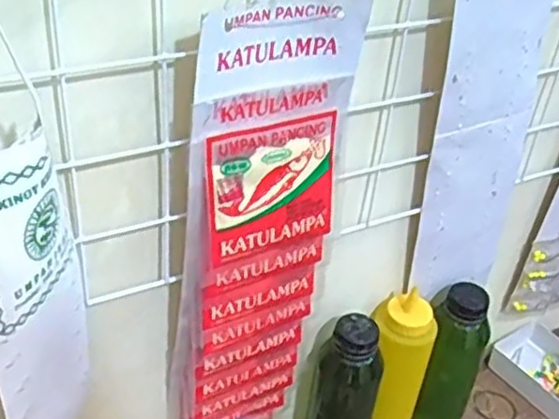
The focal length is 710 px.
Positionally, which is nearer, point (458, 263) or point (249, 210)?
point (249, 210)

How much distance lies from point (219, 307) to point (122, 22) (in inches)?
8.53

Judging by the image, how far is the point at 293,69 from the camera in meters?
0.46

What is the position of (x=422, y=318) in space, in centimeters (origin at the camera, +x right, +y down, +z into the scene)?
(13.6, 10.3, 67.1)

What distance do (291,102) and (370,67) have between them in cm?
8.4

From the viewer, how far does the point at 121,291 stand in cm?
51.6

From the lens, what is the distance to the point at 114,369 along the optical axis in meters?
0.57

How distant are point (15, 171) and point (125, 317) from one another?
0.23m

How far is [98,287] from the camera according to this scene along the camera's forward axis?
1.642 ft

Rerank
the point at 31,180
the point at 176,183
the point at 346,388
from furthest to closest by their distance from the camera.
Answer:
the point at 346,388 > the point at 176,183 > the point at 31,180

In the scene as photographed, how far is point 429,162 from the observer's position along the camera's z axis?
1.921ft

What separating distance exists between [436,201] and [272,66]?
23.2 centimetres

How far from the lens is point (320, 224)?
52.9 centimetres

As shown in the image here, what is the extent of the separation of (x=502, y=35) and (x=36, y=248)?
1.189 ft

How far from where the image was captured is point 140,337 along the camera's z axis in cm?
56.5

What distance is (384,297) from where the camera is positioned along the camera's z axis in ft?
2.27

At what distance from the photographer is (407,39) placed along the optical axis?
1.668ft

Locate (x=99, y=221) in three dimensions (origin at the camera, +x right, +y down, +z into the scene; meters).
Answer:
(-0.116, 0.008, 0.466)

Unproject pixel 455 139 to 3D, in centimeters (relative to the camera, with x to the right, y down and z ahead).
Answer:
(14.1, -5.7, 57.1)

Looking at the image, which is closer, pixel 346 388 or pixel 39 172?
pixel 39 172

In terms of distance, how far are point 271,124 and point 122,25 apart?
0.11 metres

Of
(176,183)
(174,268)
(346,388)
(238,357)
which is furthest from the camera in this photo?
(346,388)

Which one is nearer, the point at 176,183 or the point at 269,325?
the point at 176,183
